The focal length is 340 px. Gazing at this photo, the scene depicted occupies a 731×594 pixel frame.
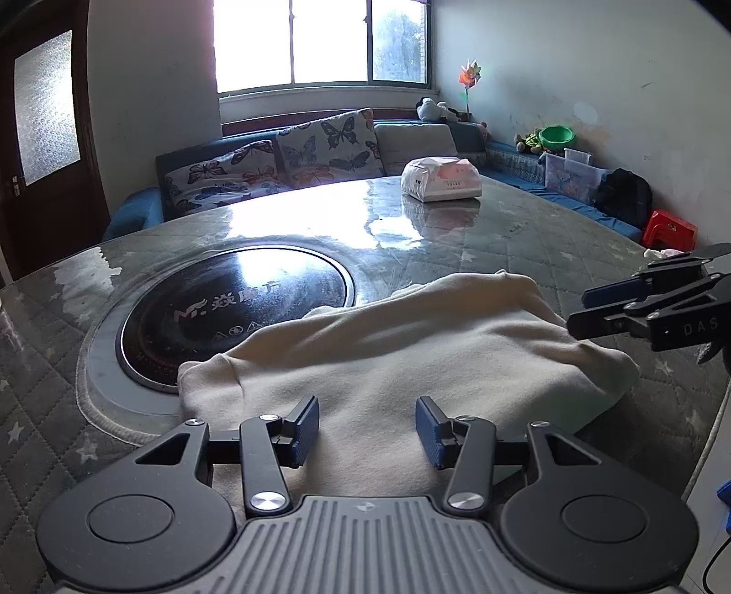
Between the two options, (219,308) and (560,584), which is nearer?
(560,584)

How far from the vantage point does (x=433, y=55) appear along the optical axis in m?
2.535

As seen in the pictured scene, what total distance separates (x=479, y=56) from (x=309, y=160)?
188.6 cm

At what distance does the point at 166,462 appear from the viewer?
73 mm

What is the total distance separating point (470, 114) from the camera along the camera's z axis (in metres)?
2.492

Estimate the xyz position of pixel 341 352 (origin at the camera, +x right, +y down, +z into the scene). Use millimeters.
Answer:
(-17, 19, 215)

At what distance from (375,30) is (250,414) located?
3.410 meters

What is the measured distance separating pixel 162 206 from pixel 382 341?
175.1cm

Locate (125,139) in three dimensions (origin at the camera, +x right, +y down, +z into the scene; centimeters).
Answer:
(-136.0, -102.8, 133.8)

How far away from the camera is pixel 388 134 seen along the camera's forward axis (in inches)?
75.68

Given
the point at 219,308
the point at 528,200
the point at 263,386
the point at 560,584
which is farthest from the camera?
the point at 528,200

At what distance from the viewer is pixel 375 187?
60.9 cm

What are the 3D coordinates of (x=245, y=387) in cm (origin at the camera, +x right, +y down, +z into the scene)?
(-6.9, 3.6, 18.0)

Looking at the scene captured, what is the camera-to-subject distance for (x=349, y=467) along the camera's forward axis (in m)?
0.137

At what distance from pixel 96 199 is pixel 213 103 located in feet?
2.899

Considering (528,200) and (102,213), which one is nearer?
(528,200)

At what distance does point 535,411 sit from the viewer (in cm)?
15.1

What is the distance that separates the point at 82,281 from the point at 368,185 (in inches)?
20.76

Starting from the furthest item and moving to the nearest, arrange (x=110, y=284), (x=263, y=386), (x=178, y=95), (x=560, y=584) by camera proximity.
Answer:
1. (x=178, y=95)
2. (x=110, y=284)
3. (x=263, y=386)
4. (x=560, y=584)

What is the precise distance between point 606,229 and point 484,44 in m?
2.700

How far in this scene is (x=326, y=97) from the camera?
2313 millimetres

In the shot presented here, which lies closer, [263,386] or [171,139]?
[263,386]

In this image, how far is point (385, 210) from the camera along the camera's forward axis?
49.7 centimetres
